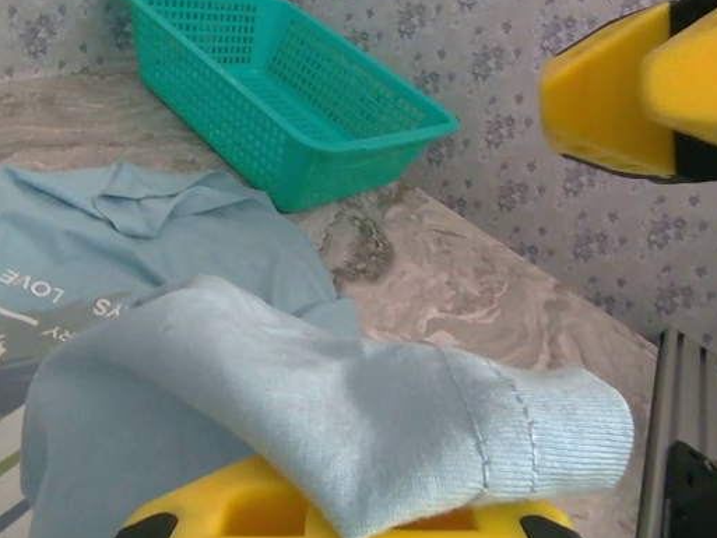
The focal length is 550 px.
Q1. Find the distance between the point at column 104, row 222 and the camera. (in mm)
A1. 434 mm

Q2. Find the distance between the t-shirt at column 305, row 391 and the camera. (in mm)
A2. 77 mm

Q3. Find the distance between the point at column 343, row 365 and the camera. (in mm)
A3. 84 mm

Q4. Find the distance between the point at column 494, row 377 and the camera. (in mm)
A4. 71 mm

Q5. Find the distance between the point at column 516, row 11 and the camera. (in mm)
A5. 640 mm

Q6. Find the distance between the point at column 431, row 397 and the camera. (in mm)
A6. 71 mm

